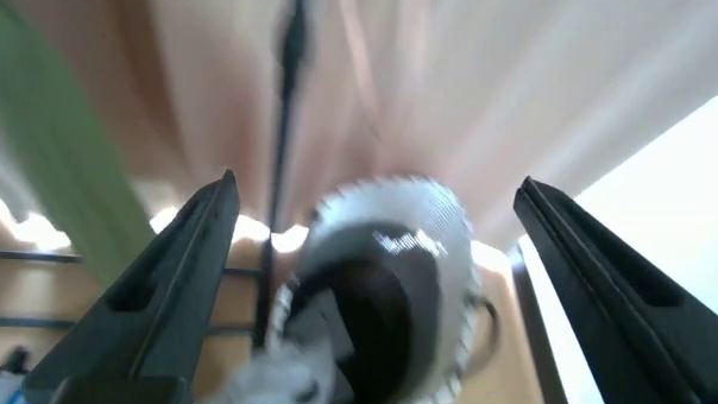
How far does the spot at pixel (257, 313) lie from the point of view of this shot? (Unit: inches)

About 36.8in.

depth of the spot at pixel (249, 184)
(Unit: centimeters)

About 90.6cm.

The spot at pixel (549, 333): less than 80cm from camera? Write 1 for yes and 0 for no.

0

